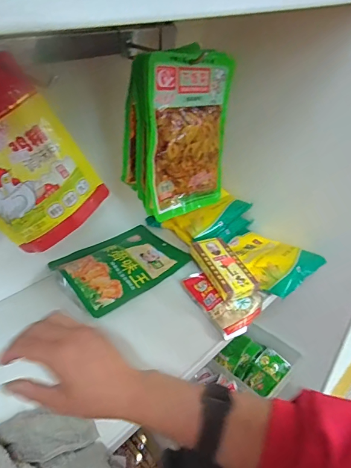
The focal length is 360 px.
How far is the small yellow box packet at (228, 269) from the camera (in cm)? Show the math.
Edges: (202, 240), (245, 297)
Real span ≈ 11.5 cm
Apparent span = √((245 - 202)² + (297 - 240)²) = 71 px
Depth = focal length × real span / apparent span = 360 × 11.5 / 71 = 58.3 cm
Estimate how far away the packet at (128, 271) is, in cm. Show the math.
Edges: (86, 311), (189, 253)
Real span ≈ 20.4 cm
Apparent span = √((189 - 86)² + (311 - 253)²) = 118 px
Depth = focal length × real span / apparent span = 360 × 20.4 / 118 = 62.2 cm
